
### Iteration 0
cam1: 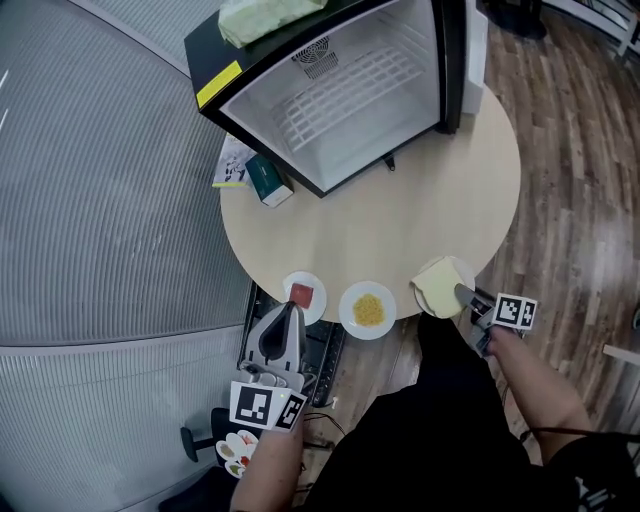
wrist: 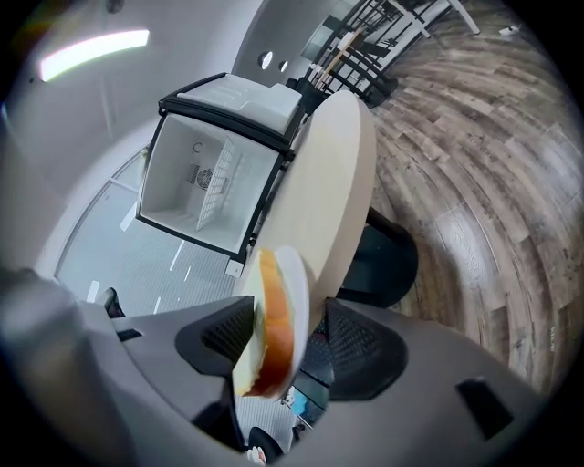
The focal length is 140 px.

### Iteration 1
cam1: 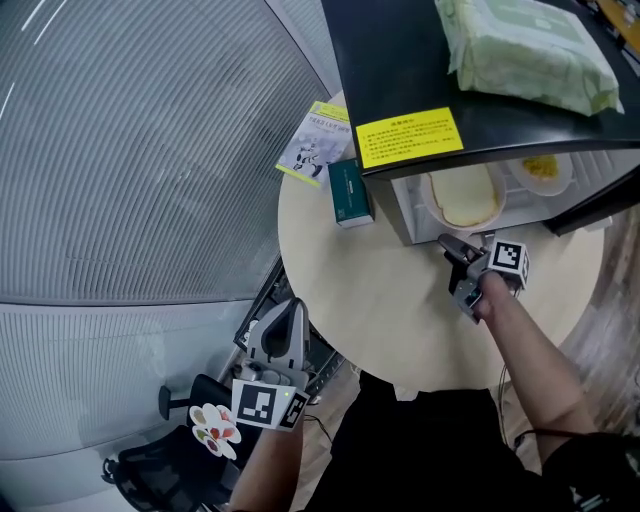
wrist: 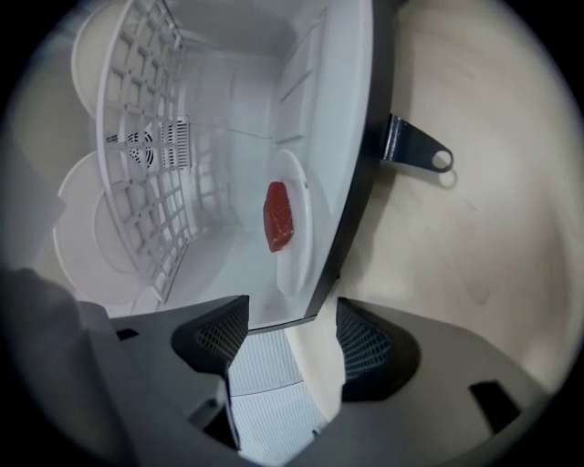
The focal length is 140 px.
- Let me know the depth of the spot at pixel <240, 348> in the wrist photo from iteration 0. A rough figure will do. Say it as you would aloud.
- three inches
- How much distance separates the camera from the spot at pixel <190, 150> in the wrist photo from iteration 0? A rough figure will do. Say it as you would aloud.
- nineteen inches
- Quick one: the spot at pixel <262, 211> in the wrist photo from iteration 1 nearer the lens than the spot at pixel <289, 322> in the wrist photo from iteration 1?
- no
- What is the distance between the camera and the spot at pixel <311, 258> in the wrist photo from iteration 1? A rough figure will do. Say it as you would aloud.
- four inches
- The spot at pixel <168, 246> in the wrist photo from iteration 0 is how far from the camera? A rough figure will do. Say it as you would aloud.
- thirty-four inches
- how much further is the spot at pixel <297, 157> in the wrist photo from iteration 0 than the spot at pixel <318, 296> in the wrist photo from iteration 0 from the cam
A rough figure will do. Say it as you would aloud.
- ten inches
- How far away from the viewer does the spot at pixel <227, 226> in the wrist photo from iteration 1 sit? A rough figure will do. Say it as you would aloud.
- eleven inches
